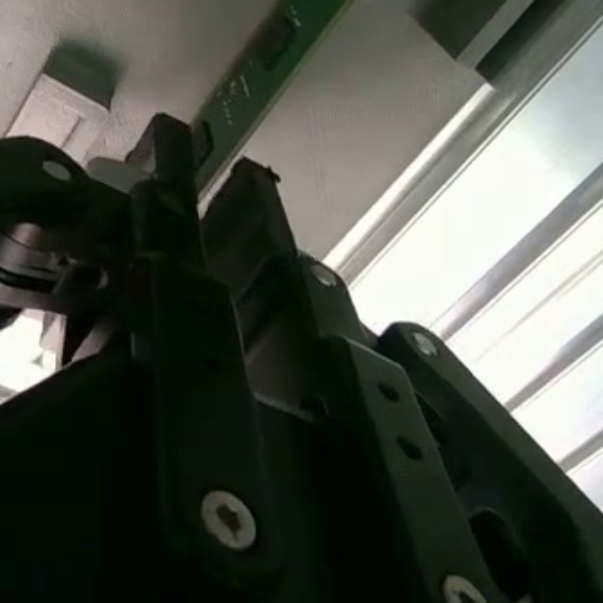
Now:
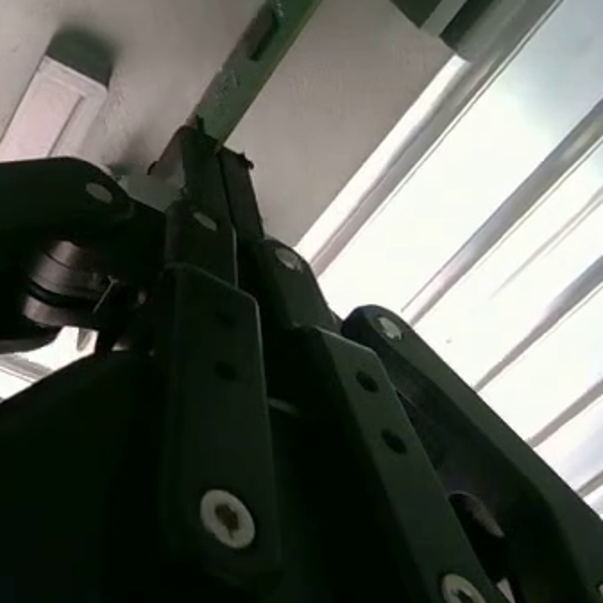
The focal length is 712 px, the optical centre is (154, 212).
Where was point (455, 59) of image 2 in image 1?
[483, 90]
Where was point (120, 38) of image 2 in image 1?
[123, 57]
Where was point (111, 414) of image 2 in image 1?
on the gripper
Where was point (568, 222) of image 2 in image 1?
[590, 261]
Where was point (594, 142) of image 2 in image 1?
out of view
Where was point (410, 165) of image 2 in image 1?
[428, 197]
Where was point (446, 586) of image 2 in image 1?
on the gripper
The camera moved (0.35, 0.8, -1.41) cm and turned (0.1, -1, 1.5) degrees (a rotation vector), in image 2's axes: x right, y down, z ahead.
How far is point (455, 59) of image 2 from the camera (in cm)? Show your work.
In image 1: (483, 90)
Lens distortion: small
Corrected for the turn = (483, 90) rotated by (-0.1, 1, -1.5) degrees = (495, 81)
Disparity in x = 495 - 455 = 40 px
Pixels from centre = 495 - 154 = 341 px
Depth = (focal length * move right - pixels from centre * move ahead) / disparity = (712 * 0.35 - 341 * (-1.41)) / 40 = (249.2 - (-480.81)) / 40 = 730.01 / 40 = 18.3 cm
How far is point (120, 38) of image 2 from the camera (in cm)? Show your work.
In image 1: (123, 57)
Lens distortion: small
Corrected for the turn = (123, 57) rotated by (-0.1, 1, -1.5) degrees = (131, 59)
Disparity in y = 59 - 38 = 21 px
Pixels from centre = 59 - 212 = -153 px
Depth = (focal length * move down - pixels from centre * move ahead) / disparity = (712 * 0.8 - (-153) * (-1.41)) / 21 = (569.6 - 215.73) / 21 = 353.87 / 21 = 16.9 cm
